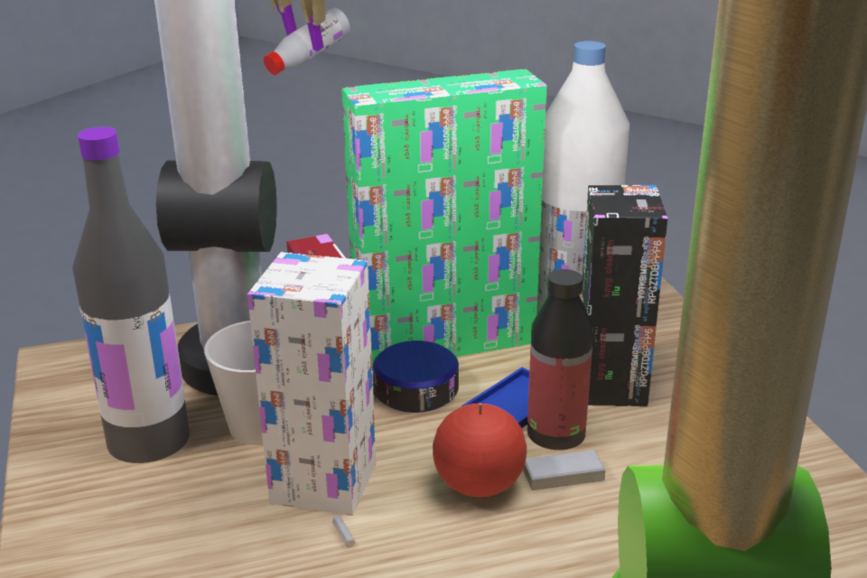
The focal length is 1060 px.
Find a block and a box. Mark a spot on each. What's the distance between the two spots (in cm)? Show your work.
Block: pixel (564, 470), depth ≈ 92.4 cm
Box: pixel (622, 289), depth ≈ 97.1 cm
Difference in the image plane ≈ 16.8 cm
Depth difference = 97.1 - 92.4 = 4.7 cm
Straight-line distance = √(difference in the image plane² + depth difference²) = √(16.8² + 4.7²) = 17.4 cm
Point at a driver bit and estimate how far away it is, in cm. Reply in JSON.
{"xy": [343, 531], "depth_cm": 86.7}
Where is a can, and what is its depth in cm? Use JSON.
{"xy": [415, 376], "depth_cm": 101.9}
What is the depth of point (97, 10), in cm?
436.1
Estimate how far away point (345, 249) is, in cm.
304.4
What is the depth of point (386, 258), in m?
1.035
